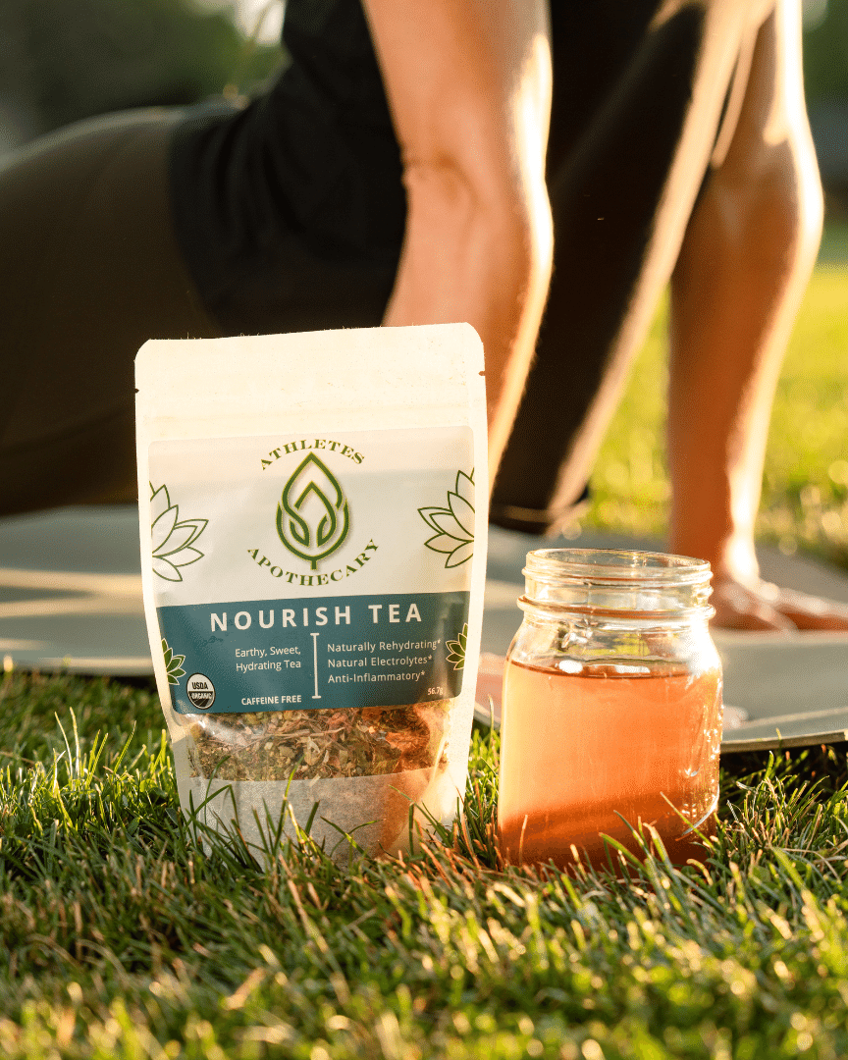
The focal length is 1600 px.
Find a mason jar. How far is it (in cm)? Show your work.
Position in the image: (609, 708)
Edges: (597, 864), (625, 553)
Apparent size = sqrt((625 - 597)**2 + (864 - 553)**2) = 312 px
True size ~ 11.6 cm
Distance from the camera = focal length * true size / apparent size = 1600 * 11.6 / 312 = 59.5 cm
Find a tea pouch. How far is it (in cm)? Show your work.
Position in the image: (314, 574)
Edges: (309, 333), (340, 859)
Apparent size = sqrt((340 - 309)**2 + (859 - 333)**2) = 527 px
True size ~ 20.2 cm
Distance from the camera = focal length * true size / apparent size = 1600 * 20.2 / 527 = 61.3 cm
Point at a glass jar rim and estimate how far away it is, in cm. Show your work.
Position in the image: (616, 567)
Edges: (527, 563), (712, 571)
Apparent size = sqrt((712 - 527)**2 + (571 - 563)**2) = 185 px
True size ~ 7.0 cm
Distance from the camera = focal length * true size / apparent size = 1600 * 7.0 / 185 = 60.5 cm
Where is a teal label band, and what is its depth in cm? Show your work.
Position in the image: (314, 651)
Edges: (166, 660), (464, 645)
Apparent size = sqrt((464 - 166)**2 + (660 - 645)**2) = 298 px
True size ~ 11.5 cm
Distance from the camera = focal length * true size / apparent size = 1600 * 11.5 / 298 = 61.7 cm
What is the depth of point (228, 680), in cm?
61.1
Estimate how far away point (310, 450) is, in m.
0.61
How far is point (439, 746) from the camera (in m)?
0.62
